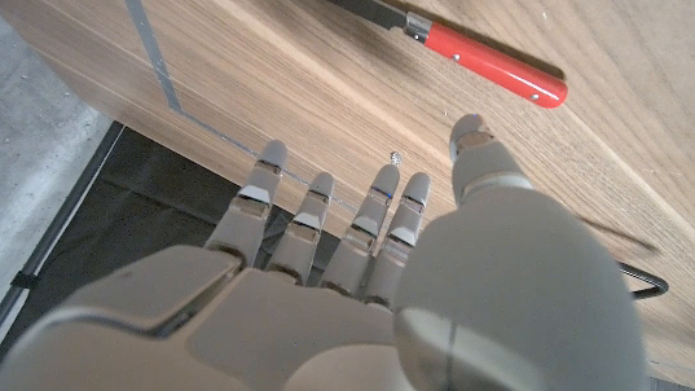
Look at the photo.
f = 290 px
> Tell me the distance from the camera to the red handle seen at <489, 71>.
Around 6.5 in.
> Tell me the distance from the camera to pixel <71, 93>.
Around 22.5 in.
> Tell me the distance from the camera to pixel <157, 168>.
Around 26.1 in.
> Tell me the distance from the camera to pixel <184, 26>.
Around 10.6 in.
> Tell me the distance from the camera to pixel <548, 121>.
Around 7.4 in.
